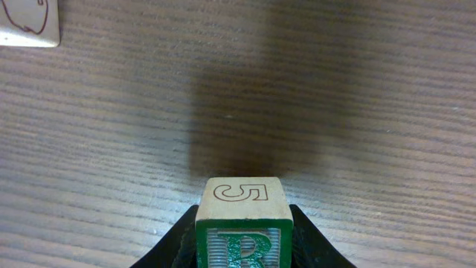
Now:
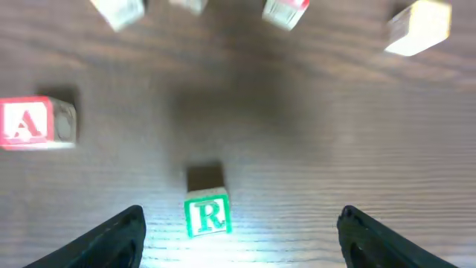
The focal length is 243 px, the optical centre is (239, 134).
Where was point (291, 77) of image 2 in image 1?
out of view
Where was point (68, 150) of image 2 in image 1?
[46, 52]
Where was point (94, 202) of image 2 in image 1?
[89, 143]
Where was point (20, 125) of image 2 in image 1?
out of view
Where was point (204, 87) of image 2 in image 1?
out of view
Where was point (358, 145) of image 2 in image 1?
out of view
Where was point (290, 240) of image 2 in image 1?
[392, 249]
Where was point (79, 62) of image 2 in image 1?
out of view
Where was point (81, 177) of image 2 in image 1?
[69, 102]
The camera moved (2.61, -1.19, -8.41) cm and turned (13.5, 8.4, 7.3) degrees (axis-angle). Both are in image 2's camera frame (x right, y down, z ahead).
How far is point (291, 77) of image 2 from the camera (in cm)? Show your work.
In image 1: out of view, so can't triangulate
Depth by eye ≈ 20.8 cm
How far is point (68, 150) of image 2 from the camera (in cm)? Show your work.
In image 1: (46, 52)
Lens distortion: small
Without the rotation = (46, 52) rotated by (-13.5, -8.4, -7.3) degrees = (-16, 134)
Shift in x = -16 − 68 = -84 px
Pixels from centre = -16 − 239 = -255 px
Depth = (focal length × move right − pixels from centre × move ahead) ÷ shift = (243 × 2.61 − (-255) × (-8.41)) ÷ (-84) = (634.23 − 2144.55) ÷ (-84) = -1510.32 ÷ (-84) = 18.0 cm
